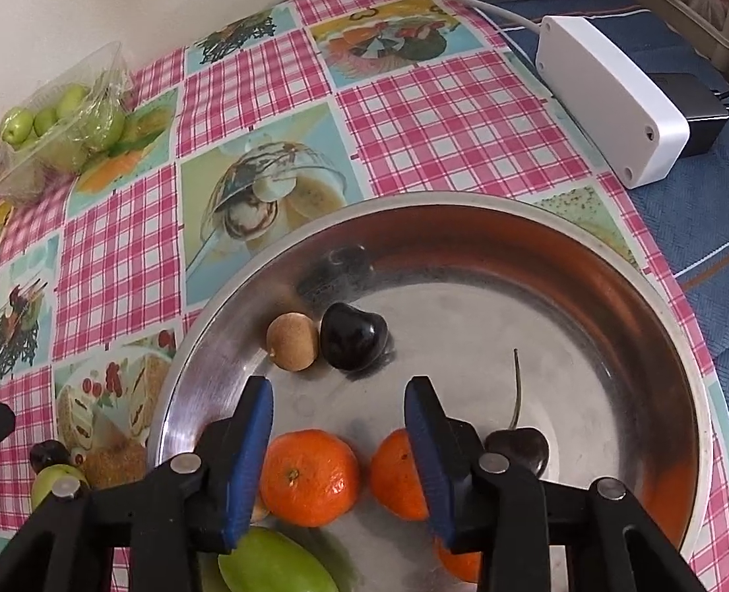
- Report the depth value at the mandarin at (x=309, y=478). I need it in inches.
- The depth is 5.4 inches.
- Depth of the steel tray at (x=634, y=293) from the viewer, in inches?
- The steel tray at (x=634, y=293) sits about 5.4 inches away.
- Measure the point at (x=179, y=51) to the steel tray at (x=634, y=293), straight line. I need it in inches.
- My estimate is 17.7 inches.
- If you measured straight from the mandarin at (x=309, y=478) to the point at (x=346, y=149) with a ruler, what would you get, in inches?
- approx 7.2 inches
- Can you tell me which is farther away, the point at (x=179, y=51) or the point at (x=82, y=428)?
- The point at (x=179, y=51).
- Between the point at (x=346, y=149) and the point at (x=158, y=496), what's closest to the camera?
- The point at (x=158, y=496) is the nearer one.
